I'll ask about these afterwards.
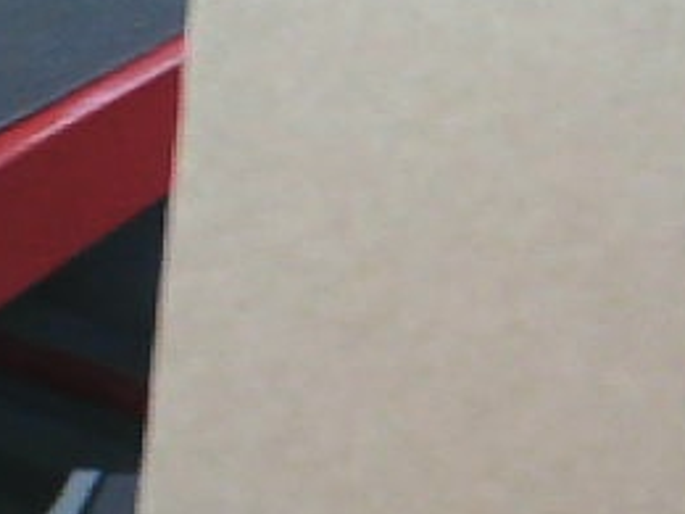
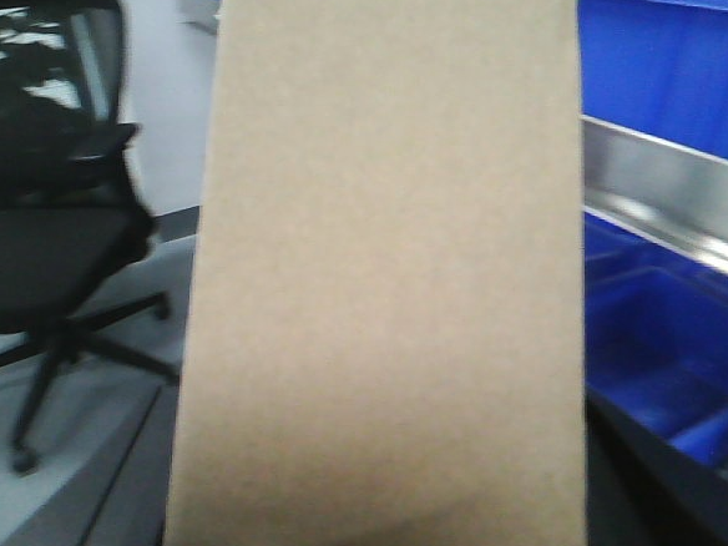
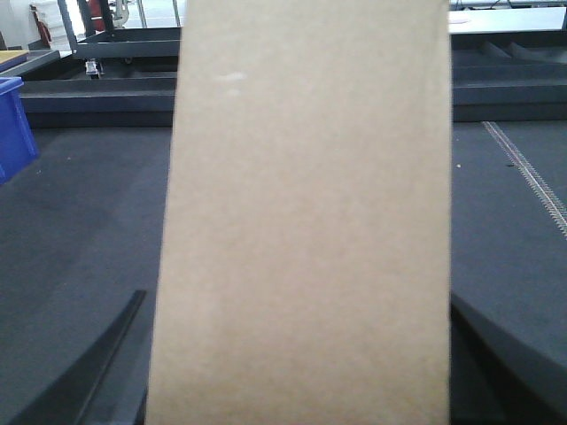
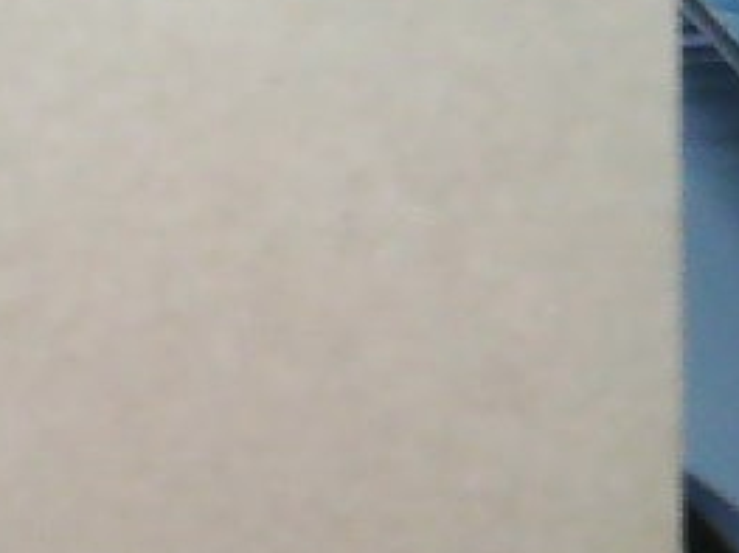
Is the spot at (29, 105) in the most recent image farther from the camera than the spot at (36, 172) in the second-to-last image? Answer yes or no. No
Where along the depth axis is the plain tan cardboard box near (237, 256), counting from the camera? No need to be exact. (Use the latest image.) 8cm
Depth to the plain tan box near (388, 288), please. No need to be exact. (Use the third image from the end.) 8cm
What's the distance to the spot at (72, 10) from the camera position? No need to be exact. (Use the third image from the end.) 145cm
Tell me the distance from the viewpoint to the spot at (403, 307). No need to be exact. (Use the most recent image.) 8cm
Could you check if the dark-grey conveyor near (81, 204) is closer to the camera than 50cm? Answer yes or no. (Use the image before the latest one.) No
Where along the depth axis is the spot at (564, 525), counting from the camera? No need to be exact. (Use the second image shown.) 8cm
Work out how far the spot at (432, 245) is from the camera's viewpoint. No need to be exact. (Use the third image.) 8cm
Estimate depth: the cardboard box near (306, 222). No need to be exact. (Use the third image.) 8cm
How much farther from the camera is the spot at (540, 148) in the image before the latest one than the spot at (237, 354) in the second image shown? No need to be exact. 78cm
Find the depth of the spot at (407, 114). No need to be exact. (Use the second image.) 8cm
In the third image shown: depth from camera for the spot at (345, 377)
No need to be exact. 8cm
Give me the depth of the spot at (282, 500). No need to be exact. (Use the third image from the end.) 8cm
